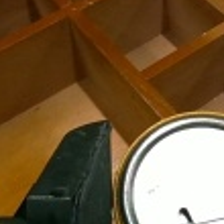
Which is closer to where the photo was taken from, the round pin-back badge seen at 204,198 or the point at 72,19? The round pin-back badge seen at 204,198
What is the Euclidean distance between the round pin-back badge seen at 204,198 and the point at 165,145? 0.014 m
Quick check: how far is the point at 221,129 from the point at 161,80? 0.120 m
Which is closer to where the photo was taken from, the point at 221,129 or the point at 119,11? The point at 221,129
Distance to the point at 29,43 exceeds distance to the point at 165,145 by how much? 0.146 m
